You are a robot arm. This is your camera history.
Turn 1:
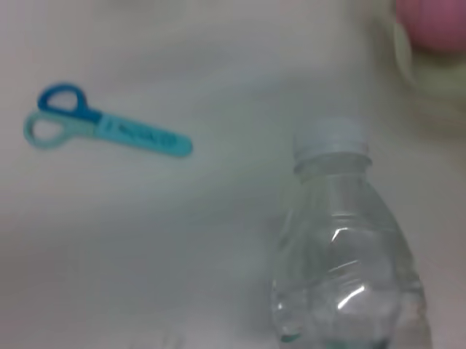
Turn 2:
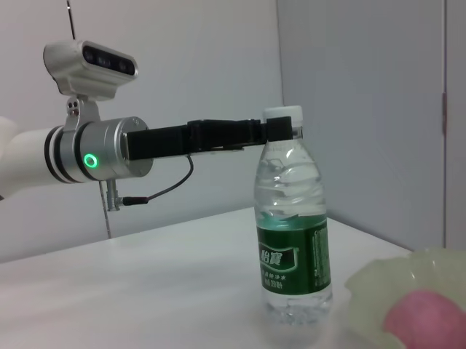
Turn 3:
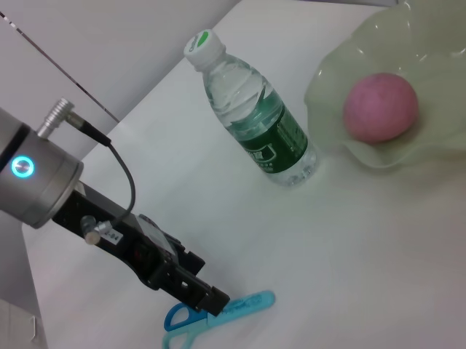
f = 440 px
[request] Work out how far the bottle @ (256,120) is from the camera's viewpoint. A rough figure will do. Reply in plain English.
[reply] 40 cm from the camera.
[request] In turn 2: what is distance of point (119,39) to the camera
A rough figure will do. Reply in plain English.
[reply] It's about 74 cm away.
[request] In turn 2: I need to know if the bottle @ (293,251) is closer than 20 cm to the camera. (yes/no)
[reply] No
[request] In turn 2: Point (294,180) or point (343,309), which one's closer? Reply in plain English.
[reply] Point (294,180) is closest.
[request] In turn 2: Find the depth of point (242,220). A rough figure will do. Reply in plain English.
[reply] That's 78 cm.
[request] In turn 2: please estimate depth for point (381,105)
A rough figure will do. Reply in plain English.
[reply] About 60 cm from the camera.
